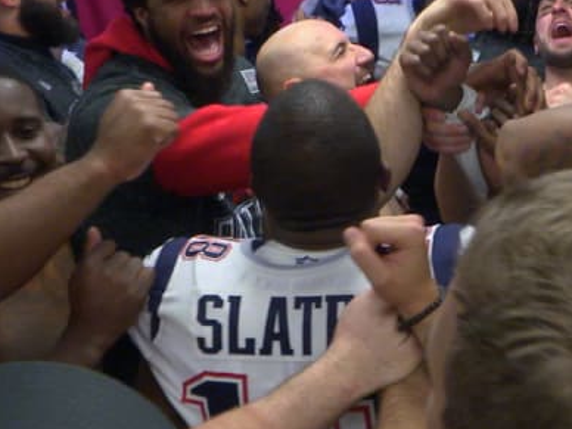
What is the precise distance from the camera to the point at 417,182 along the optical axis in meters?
3.24

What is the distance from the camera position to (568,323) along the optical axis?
776 millimetres

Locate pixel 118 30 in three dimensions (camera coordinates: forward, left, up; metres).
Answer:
(2.61, 0.39, 0.45)

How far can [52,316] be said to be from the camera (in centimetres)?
202

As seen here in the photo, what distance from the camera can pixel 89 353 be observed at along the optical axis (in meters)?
1.69

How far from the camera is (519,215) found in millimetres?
887

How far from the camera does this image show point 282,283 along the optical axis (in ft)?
5.43

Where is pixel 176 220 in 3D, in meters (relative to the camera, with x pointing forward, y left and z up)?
(2.27, 0.22, -0.01)

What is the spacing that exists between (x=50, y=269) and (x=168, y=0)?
0.81m

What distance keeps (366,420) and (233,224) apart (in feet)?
2.59

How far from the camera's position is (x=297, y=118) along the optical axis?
167 centimetres

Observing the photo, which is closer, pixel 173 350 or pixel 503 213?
pixel 503 213

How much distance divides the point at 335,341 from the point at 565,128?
74 centimetres

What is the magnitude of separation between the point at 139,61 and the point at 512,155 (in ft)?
3.24

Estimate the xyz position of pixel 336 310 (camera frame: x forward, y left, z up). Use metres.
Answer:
(1.62, -0.08, -0.15)

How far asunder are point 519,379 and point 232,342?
0.93 metres

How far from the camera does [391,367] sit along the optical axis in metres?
1.41

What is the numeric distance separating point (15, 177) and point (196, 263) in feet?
2.12

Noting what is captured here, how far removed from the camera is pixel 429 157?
10.9ft
